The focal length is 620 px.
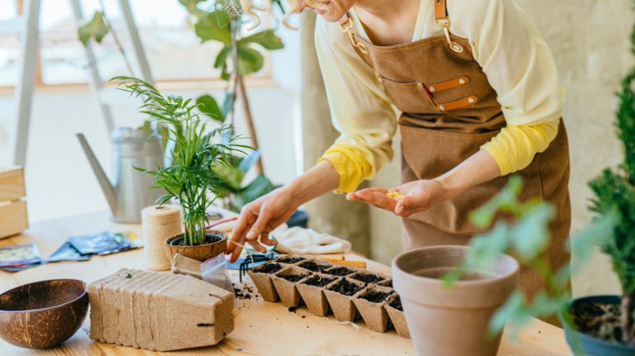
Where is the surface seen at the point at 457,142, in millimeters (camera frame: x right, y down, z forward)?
(385, -98, 1693)

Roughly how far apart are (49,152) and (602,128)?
3427mm

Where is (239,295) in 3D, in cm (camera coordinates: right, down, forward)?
(-18, 27, 143)

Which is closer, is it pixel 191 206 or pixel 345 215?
pixel 191 206

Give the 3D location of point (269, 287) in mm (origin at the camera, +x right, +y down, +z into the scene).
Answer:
(-107, 242, 1367)

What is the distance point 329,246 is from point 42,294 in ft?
2.44

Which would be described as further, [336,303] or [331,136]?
[331,136]

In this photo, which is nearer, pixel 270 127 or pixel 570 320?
pixel 570 320

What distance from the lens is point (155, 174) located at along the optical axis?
4.56 feet

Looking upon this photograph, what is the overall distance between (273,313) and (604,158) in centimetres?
179

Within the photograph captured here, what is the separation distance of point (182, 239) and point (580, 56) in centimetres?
185

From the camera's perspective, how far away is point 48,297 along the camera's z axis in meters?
1.27

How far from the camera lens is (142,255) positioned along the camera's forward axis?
178 cm

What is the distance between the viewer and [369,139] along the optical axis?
1.81 m

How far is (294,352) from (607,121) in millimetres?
1882

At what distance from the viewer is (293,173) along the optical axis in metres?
5.05

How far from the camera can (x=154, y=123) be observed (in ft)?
8.43

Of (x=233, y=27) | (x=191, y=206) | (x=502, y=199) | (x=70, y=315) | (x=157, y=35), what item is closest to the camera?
(x=502, y=199)

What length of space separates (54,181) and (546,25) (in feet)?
10.8

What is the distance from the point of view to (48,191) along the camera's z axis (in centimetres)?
424

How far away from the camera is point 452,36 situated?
4.86 ft

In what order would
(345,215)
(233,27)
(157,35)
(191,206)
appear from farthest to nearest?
1. (157,35)
2. (345,215)
3. (233,27)
4. (191,206)

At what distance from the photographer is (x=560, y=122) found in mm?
1758
